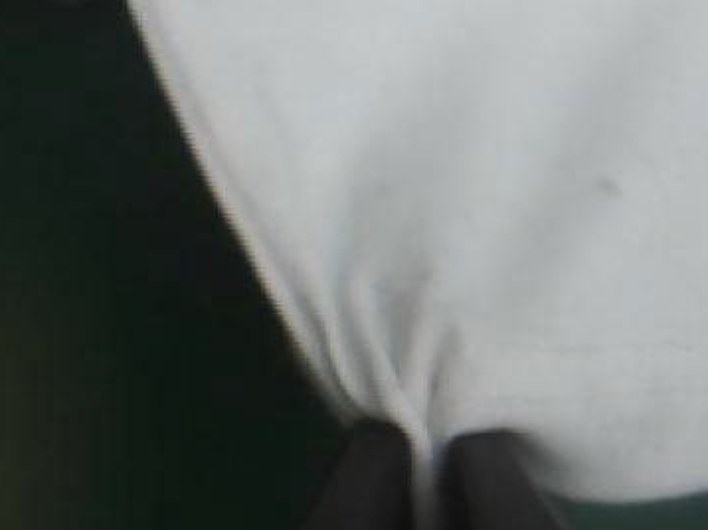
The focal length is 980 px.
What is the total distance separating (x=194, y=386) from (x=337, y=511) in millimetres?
151

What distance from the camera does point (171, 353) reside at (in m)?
0.240

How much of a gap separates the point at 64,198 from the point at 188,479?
0.074 m

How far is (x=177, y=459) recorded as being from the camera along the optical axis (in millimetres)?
241

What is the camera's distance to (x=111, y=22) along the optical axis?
0.782 feet

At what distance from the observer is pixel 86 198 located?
24.0 cm

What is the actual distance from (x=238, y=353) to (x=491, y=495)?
15.0 centimetres

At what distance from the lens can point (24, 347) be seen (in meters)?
0.241

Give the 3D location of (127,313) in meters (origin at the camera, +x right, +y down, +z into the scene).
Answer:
(-0.054, 0.012, 0.240)

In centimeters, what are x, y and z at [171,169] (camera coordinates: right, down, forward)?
(-4.4, -2.3, 23.9)

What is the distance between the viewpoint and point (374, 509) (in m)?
0.094

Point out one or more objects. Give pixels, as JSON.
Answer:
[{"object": "T-shirt", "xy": [631, 165]}]

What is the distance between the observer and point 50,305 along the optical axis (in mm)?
241

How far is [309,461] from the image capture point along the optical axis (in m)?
0.240

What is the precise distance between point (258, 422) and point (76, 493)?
0.046m
